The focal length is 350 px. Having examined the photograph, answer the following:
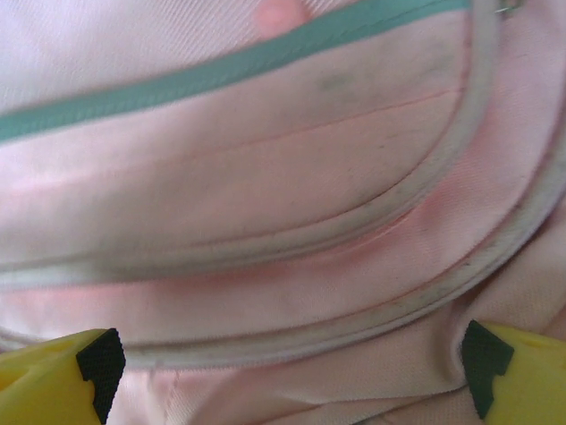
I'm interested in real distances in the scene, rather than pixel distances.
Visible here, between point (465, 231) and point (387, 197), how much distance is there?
2.7 centimetres

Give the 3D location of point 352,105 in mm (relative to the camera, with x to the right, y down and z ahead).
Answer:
(25, -38, 125)

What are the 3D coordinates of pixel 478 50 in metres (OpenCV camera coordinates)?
(0.066, -0.055, 0.119)

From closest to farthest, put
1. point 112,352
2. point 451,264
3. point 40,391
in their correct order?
point 40,391 < point 112,352 < point 451,264

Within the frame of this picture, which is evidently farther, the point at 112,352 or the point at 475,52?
the point at 475,52

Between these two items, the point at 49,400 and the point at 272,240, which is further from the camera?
the point at 272,240

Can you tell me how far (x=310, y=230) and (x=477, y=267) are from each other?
5.4 cm

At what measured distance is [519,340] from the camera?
0.252 ft

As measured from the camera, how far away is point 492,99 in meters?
0.117

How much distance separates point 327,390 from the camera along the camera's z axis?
0.117 m

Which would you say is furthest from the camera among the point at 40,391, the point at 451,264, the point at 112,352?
the point at 451,264

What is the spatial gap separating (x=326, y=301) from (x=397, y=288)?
24mm

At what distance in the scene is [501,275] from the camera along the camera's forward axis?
0.113 meters

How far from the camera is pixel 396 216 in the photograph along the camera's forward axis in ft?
0.390

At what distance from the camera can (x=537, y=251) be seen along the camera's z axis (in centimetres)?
11.0

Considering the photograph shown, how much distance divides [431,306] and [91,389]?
97mm

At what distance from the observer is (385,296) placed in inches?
4.57

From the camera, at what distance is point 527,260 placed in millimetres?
111

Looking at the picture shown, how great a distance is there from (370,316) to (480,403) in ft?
0.123

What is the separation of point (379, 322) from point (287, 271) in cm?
3.5

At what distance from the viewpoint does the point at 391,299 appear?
115 millimetres

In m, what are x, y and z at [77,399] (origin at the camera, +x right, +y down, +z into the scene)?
(-0.045, 0.040, 0.075)

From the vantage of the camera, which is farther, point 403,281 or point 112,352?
point 403,281
